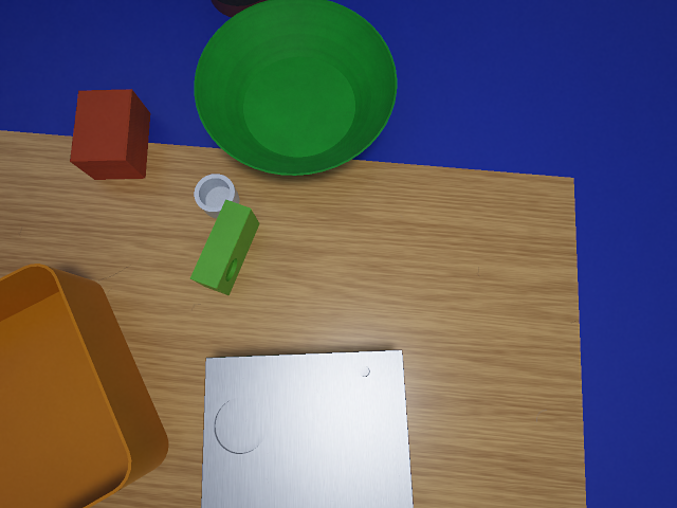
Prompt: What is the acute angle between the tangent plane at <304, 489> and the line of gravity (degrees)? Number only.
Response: 90

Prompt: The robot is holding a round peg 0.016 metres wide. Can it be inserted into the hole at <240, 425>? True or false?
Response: True

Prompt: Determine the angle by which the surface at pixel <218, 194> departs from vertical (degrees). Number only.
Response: 89

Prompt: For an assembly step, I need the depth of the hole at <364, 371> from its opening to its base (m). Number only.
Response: 0.009

